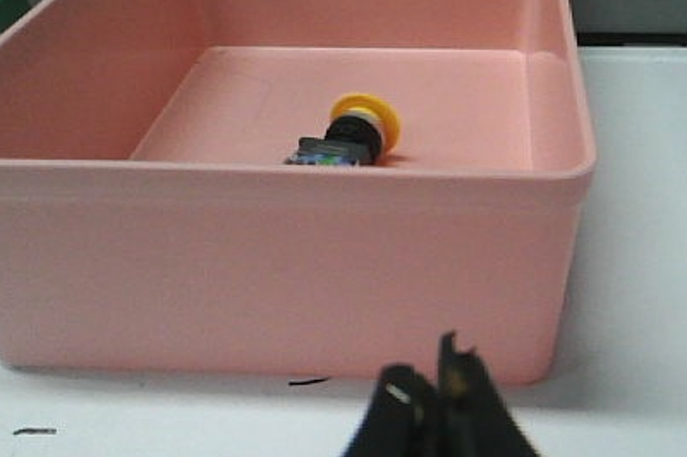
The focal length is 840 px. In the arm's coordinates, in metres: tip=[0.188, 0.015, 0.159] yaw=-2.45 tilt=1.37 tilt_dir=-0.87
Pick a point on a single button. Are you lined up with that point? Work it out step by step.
Single button: pixel (344, 140)
Going straight down, the gripper lands: below the image
Gap right in the image ≈ -0.047 m
Gap up in the image ≈ 0.288 m
Image right, in the arm's axes = (cos(yaw), sin(yaw)) = (cos(-2.45), sin(-2.45)) = (-0.770, -0.638)
Image up, in the arm's axes = (-sin(yaw), cos(yaw)) = (0.638, -0.770)
Move = gap right × image right + gap up × image up = -0.047 × (-0.770, -0.638) + 0.288 × (0.638, -0.770) = (0.220, -0.192) m
New position = tip + move = (0.188, 0.015) + (0.220, -0.192) = (0.408, -0.177) m
Distance to move = √(0.220² + (-0.192)²) = 0.292 m
Lined up (within 0.02 m)? 0.292 ≥ 0.02, so no
